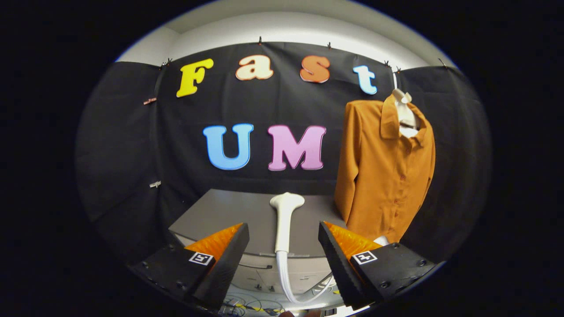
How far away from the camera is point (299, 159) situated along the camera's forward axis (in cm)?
88.3

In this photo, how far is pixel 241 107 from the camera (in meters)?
0.78

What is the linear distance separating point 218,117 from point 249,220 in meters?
0.71

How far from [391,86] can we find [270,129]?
111.9 cm

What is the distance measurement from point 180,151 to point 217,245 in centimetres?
98.4

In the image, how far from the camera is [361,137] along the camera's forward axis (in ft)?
1.14

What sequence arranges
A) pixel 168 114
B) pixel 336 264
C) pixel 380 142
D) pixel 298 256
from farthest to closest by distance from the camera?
pixel 168 114 → pixel 380 142 → pixel 298 256 → pixel 336 264

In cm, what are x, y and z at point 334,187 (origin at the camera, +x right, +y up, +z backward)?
(34.0, -18.3, -94.6)

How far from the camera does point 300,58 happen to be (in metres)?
0.70

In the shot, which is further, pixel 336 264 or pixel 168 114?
pixel 168 114

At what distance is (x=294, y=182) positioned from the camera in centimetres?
93.3

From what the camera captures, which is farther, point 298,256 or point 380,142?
point 380,142

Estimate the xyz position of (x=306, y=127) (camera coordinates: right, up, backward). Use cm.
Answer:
(12.8, 25.6, -84.5)

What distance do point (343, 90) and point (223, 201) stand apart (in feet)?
3.29

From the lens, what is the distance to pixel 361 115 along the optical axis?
1.105 ft

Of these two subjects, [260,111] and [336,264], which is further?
[260,111]

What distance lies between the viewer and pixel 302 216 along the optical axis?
43.1cm

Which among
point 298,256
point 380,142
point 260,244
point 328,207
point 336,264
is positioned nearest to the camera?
point 336,264

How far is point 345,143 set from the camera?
14.83 inches

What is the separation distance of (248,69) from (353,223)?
3.441 feet

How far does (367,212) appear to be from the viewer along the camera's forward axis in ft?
1.25

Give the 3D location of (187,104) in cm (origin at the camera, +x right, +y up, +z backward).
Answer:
(-64.9, 45.7, -71.3)

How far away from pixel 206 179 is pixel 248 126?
19.78 inches
